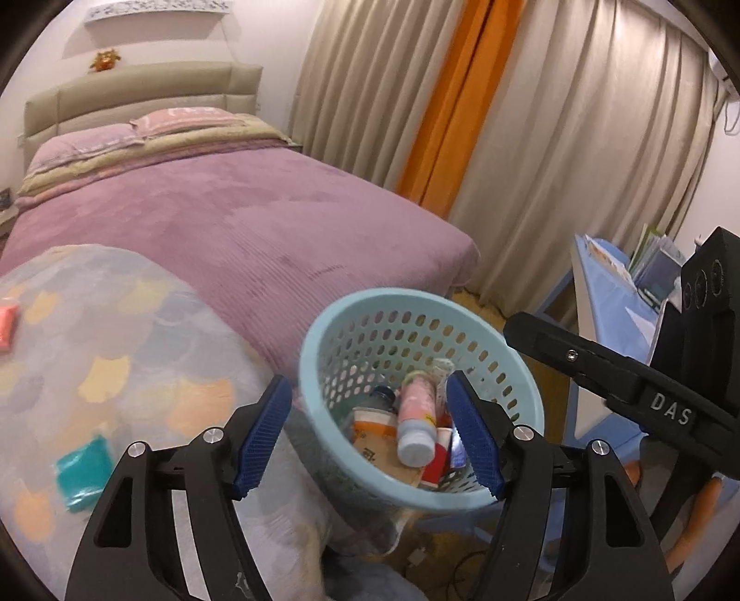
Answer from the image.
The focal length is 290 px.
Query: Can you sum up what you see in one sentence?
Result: I see a bedroom with a purple-covered bed, a table under a patterned cloth, and a light blue basket holding bottles and other items, with a black gripper in front.
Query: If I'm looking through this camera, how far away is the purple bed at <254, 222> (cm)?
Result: 75.1 centimeters
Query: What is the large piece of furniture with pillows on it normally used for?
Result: Sleeping or resting
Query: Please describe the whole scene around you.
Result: I'm in a bedroom where a bed with a purple cover and pink pillows stands near long beige and orange curtains. In front of me are a rounded surface covered with a patterned cloth and a light blue perforated basket with bottles and other things inside. A blue desk with papers and books on it is on the right.
